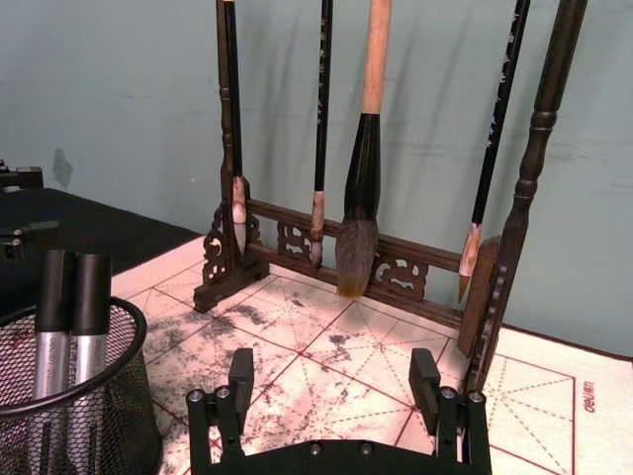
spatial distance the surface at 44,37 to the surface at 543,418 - 0.79 m
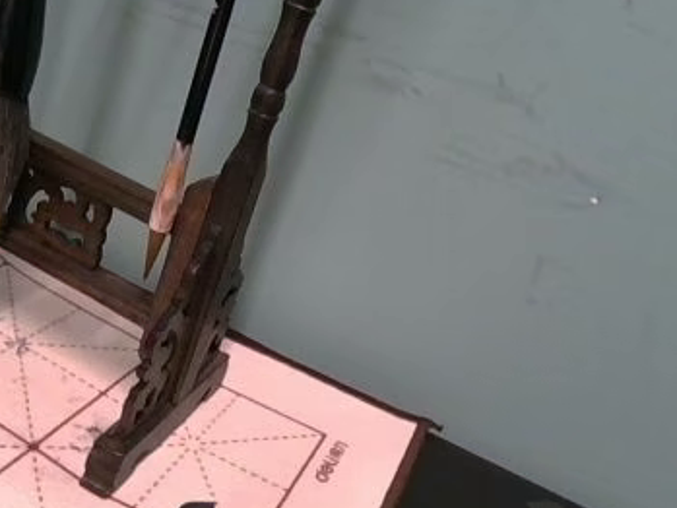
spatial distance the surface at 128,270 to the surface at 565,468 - 0.26 m
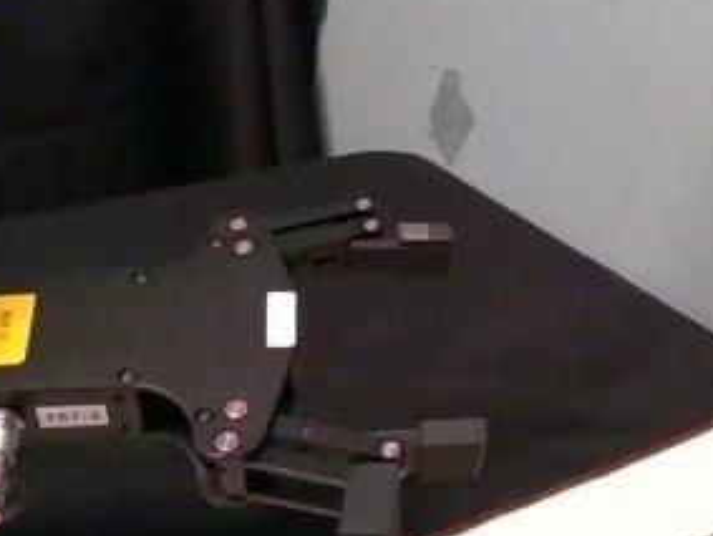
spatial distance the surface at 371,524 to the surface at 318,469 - 0.12 m
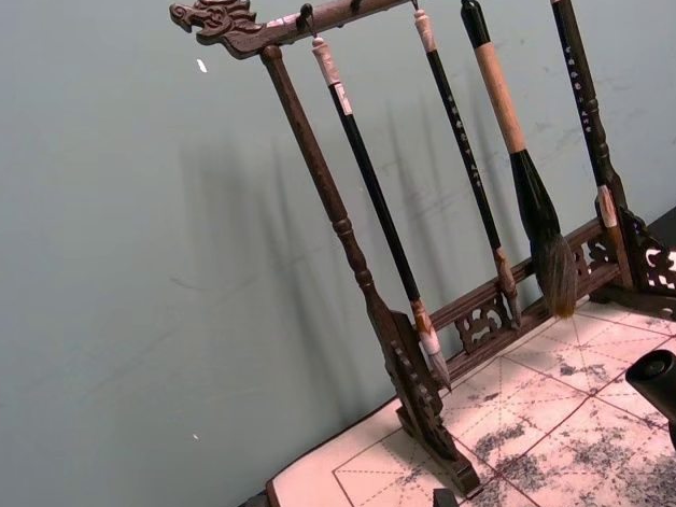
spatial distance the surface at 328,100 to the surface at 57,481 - 0.37 m
